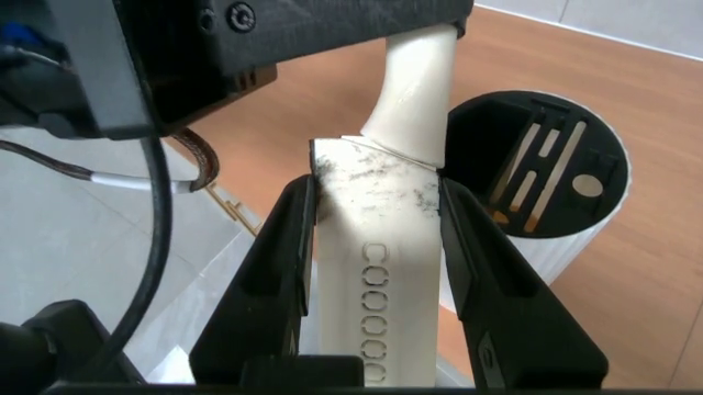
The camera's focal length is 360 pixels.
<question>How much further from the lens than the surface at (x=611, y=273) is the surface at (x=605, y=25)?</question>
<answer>about 167 mm</answer>
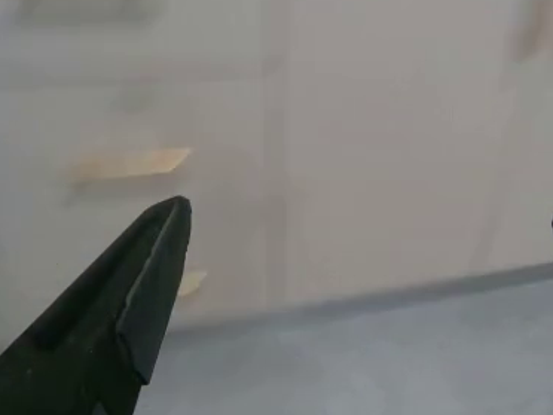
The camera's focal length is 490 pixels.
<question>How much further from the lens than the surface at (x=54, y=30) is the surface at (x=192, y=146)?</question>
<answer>about 108 mm</answer>
